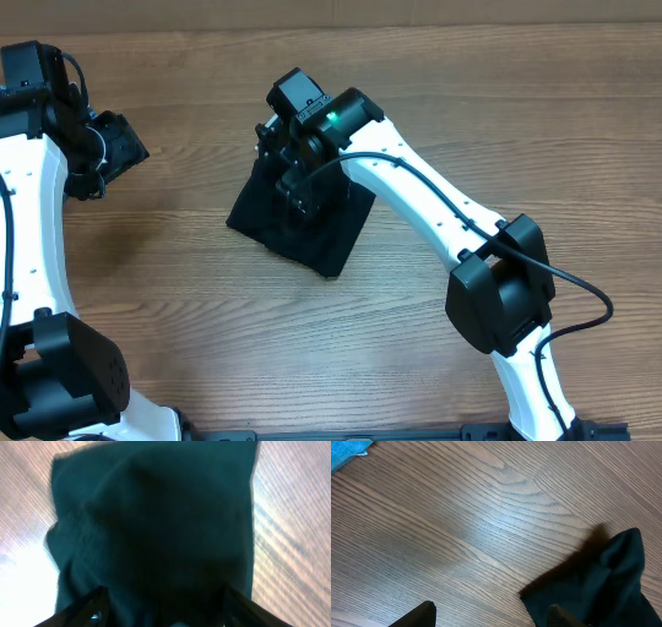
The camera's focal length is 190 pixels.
1. From the wrist camera, does the garment located at <619, 584> show up left or right of the gripper?
right
2. What forward advance puts the fingertips level with the garment located at <619, 584> (meters)? Round it. Number only.
0.14
